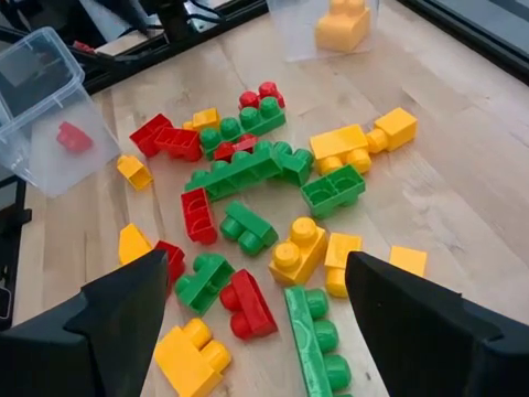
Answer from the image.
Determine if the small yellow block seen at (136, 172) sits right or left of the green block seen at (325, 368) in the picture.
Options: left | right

left

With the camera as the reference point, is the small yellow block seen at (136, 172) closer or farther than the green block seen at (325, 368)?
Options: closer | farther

farther

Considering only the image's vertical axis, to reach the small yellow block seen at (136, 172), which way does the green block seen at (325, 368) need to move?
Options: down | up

up

